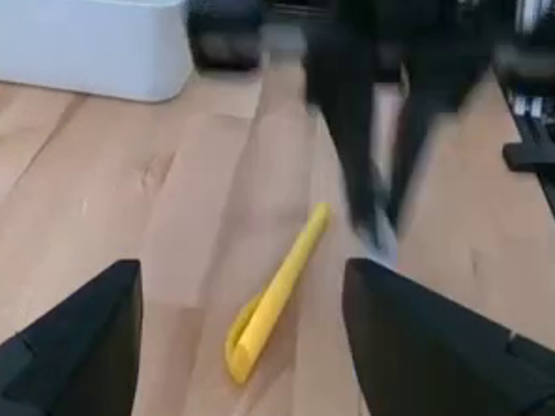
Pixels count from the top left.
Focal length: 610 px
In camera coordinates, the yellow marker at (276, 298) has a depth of 0.31 m.
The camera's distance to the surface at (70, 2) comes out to 0.41 m.
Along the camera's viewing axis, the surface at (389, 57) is 0.25 m out.
